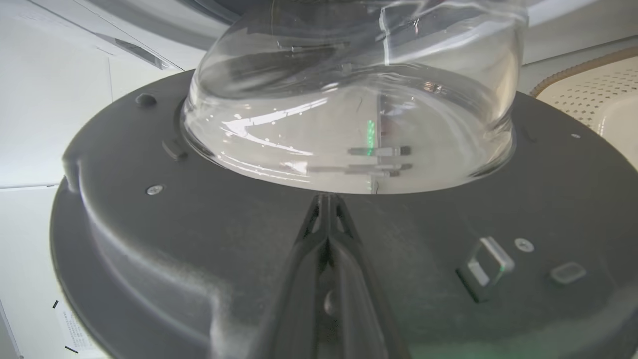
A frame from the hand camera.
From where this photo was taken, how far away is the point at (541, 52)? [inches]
14.2 in

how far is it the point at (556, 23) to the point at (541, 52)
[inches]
4.3 in

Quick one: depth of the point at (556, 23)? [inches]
10.7 in

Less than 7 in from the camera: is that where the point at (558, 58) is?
No

